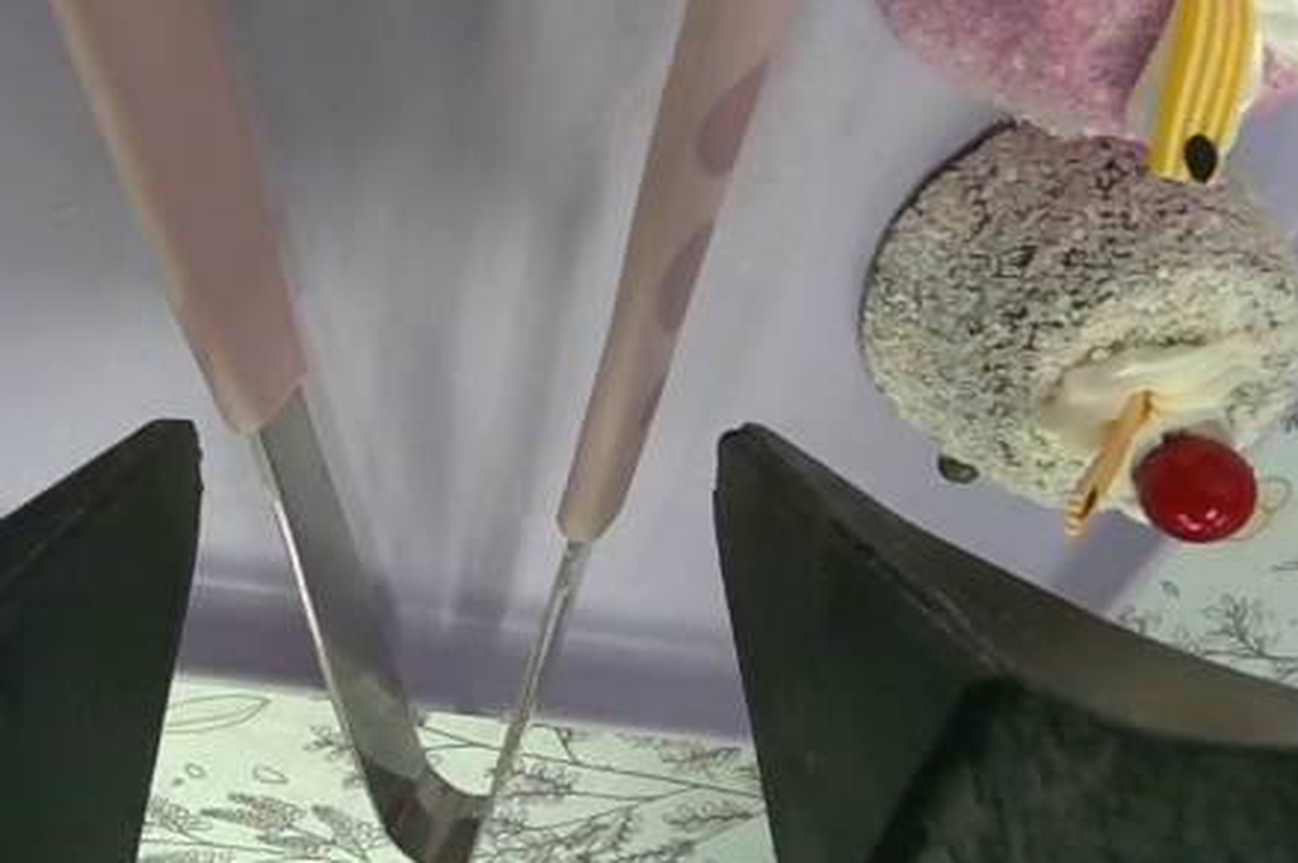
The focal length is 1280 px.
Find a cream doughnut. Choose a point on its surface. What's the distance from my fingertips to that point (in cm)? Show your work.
Where the fingertips would meet: pixel (454, 450), depth ≈ 14.9 cm
Cream doughnut: pixel (1080, 285), depth ≈ 15.3 cm
Ahead = object depth − fingertip depth = 15.3 − 14.9 = 0.4 cm
Right of the fingertips ≈ 7.5 cm
Down from the fingertips ≈ -1.9 cm
Straight-line distance = √(ahead² + right² + down²) = √(0.4² + 7.5² + (-1.9)²) = 7.7 cm
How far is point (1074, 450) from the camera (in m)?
0.158
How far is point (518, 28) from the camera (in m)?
0.153
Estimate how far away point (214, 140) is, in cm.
13.1
